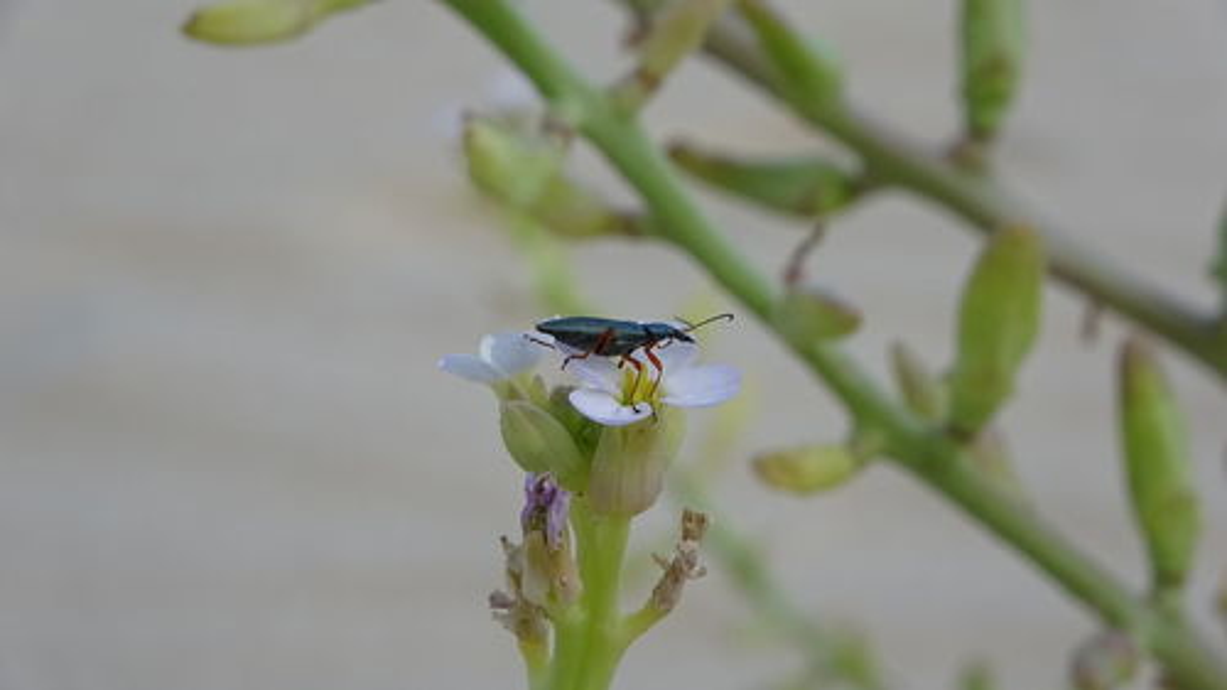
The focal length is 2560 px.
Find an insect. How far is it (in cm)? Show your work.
Pixel: (622, 340)
Opposite edges: (538, 330), (730, 320)
Size in the image = sqrt((730 - 538)^2 + (330 - 320)^2) = 192 px
Real size ≈ 1.1 cm
Distance = focal length * real size / size in the image = 2560 * 1.1 / 192 = 14.7 cm
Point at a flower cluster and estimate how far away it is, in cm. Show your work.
Pixel: (595, 411)
Opposite edges: (440, 367), (734, 394)
Size in the image = sqrt((734 - 440)^2 + (394 - 367)^2) = 295 px
Real size ≈ 1.6 cm
Distance = focal length * real size / size in the image = 2560 * 1.6 / 295 = 13.9 cm
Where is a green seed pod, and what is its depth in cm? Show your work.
Pixel: (1157, 467)
Opposite edges: (1134, 340), (1176, 590)
Size in the image = sqrt((1176 - 1134)^2 + (590 - 340)^2) = 254 px
Real size ≈ 1.9 cm
Distance = focal length * real size / size in the image = 2560 * 1.9 / 254 = 19.1 cm
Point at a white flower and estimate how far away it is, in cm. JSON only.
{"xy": [651, 384], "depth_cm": 13.7}
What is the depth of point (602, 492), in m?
0.136
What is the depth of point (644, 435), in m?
0.136
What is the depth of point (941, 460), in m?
0.189
